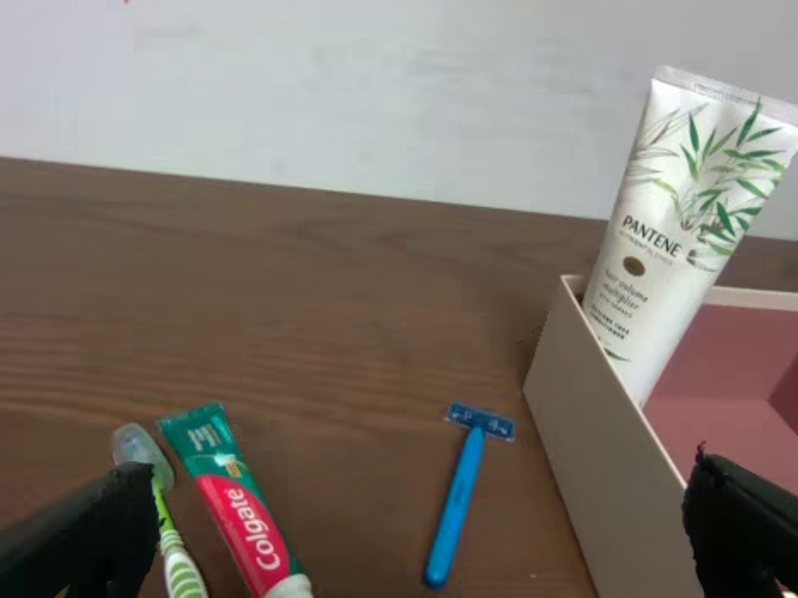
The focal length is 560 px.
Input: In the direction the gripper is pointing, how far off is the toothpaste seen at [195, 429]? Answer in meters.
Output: It's 0.157 meters.
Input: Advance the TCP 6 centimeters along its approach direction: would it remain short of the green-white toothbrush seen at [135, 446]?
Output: yes
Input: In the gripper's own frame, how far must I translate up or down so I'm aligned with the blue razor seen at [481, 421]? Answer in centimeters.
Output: The up/down move of the end effector in its own frame that lines it up with the blue razor seen at [481, 421] is 14.5 centimeters down.
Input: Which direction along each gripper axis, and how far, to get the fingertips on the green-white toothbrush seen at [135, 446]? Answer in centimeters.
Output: You'd move 12.9 centimeters left, 10.7 centimeters down and 12.9 centimeters forward.
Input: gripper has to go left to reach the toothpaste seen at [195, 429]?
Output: yes
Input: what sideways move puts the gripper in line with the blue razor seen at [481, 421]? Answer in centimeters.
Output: Something like 4.2 centimeters right.
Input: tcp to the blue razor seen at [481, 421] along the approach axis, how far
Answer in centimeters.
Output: 19.5 centimeters.
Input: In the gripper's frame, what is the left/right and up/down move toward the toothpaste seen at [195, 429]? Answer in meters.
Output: The in-plane displacement from the gripper axis to the toothpaste seen at [195, 429] amounts to 0.113 meters left and 0.120 meters down.
